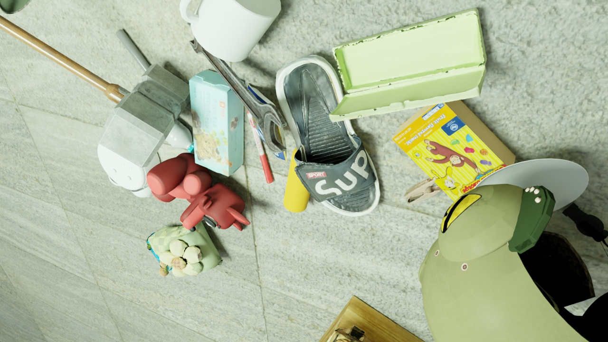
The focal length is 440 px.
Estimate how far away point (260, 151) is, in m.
0.750
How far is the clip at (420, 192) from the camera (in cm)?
64.2
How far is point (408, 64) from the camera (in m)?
0.488
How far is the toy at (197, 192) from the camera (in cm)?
82.8
